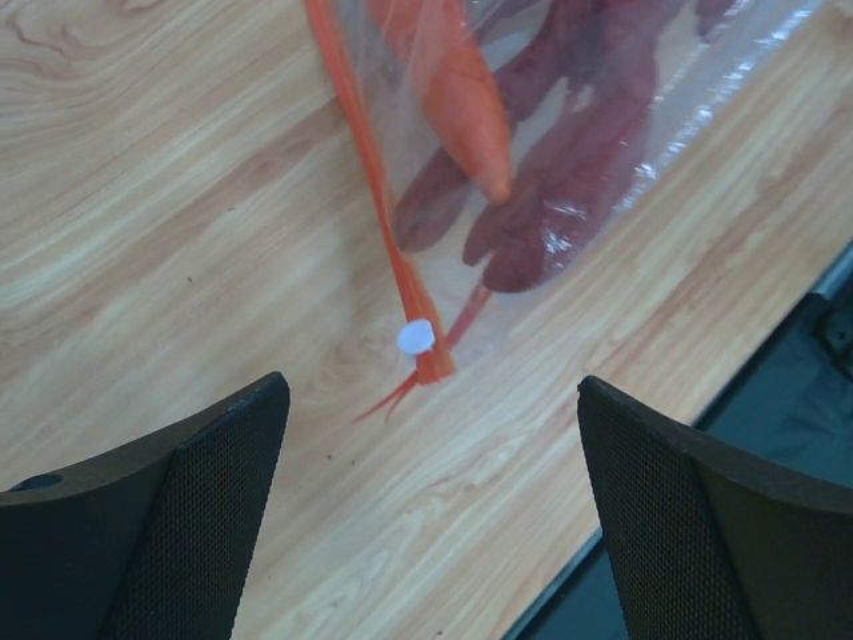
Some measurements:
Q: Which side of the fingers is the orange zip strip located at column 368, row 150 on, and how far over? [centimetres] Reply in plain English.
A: Best guess: 3.3 centimeters to the left.
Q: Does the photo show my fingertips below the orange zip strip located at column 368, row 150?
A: Yes.
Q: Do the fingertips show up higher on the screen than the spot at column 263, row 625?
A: Yes.
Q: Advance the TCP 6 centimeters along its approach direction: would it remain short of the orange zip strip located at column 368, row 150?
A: yes
